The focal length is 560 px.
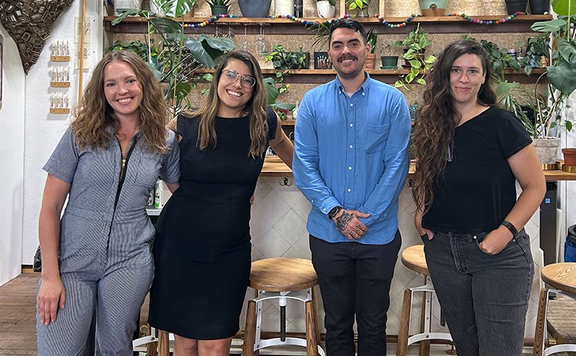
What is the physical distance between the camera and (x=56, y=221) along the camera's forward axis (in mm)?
1840

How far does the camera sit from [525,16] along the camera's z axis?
485cm

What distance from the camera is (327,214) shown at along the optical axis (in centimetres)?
214

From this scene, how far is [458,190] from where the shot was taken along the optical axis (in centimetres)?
185

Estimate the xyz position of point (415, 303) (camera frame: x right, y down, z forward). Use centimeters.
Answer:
(67, 66, 292)

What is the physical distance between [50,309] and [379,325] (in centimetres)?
119

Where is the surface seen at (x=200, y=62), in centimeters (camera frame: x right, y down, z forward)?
(-56, -74, 357)

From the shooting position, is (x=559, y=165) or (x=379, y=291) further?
(x=559, y=165)

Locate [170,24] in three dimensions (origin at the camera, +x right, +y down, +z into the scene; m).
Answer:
(-0.78, -1.03, 3.76)

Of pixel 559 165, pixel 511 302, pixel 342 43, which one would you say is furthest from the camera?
pixel 559 165

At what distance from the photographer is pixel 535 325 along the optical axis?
2.78m

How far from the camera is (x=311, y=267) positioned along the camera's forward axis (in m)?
2.49

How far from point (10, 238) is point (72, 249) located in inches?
116

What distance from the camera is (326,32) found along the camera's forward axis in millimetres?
5086

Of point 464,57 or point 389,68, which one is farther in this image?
point 389,68

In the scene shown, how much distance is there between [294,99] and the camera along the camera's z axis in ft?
17.5

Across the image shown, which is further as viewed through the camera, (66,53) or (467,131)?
(66,53)

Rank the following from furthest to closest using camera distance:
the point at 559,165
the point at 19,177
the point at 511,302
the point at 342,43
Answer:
1. the point at 19,177
2. the point at 559,165
3. the point at 342,43
4. the point at 511,302

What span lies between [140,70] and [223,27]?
11.2 ft

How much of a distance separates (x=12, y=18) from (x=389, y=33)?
3139 millimetres

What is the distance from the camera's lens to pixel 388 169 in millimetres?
2159

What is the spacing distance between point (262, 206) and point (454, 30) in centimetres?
311

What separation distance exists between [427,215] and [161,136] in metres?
0.97
